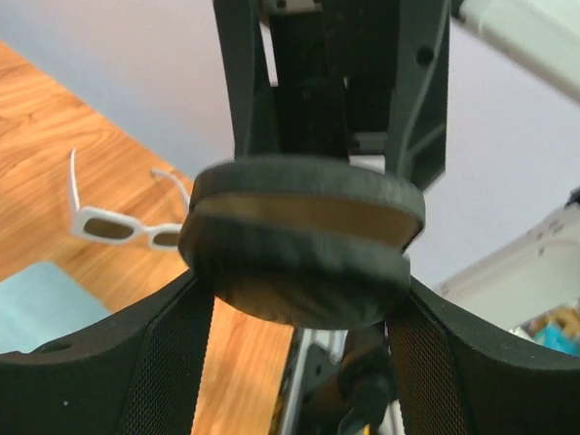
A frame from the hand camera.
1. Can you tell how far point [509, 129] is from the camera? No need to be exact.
The camera is separated from point [509, 129] by 574 millimeters.
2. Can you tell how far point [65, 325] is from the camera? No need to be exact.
The camera is separated from point [65, 325] by 373 millimeters.
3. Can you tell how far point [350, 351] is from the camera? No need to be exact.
The camera is separated from point [350, 351] by 409 millimeters.
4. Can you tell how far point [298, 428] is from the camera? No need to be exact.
The camera is separated from point [298, 428] by 441 millimeters.
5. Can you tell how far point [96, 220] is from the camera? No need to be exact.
The camera is separated from point [96, 220] by 439 millimeters.
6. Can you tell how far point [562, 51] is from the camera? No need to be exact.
The camera is separated from point [562, 51] by 249 millimeters.
